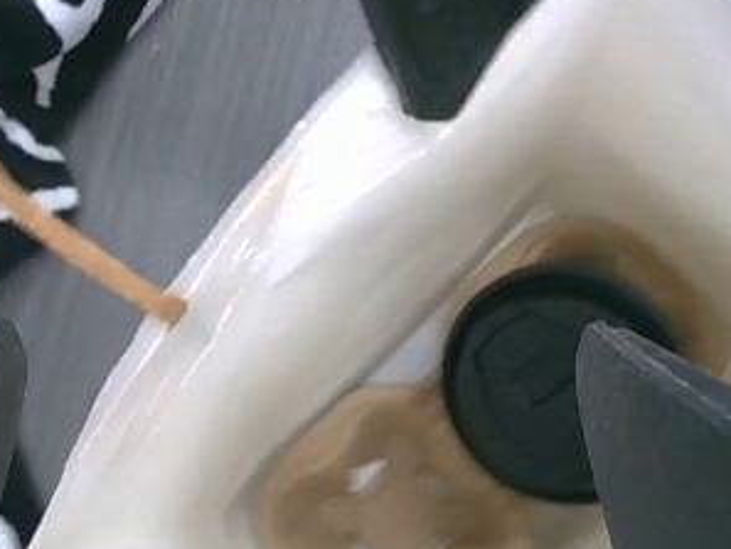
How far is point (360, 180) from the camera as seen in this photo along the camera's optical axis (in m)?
0.237

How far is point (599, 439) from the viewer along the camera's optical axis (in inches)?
5.63

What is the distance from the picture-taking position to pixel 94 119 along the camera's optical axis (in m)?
0.518

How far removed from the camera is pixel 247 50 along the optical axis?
513 millimetres

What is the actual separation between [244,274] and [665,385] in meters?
0.130

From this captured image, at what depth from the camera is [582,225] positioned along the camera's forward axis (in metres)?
0.345

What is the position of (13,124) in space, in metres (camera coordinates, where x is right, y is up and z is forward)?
(-0.170, 0.073, 0.456)

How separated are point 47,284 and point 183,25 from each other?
0.158 meters

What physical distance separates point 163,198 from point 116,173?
0.031 m

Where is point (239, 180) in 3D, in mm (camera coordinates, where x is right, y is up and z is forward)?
(-66, 49, 501)

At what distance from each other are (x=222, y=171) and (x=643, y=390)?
1.314 ft

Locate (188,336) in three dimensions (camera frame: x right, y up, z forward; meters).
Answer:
(-0.042, -0.014, 0.226)

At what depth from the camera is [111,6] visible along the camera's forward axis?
1.559 ft

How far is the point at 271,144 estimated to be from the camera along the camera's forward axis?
502 millimetres

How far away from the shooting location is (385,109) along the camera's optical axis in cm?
23.4

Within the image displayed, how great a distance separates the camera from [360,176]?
237 millimetres
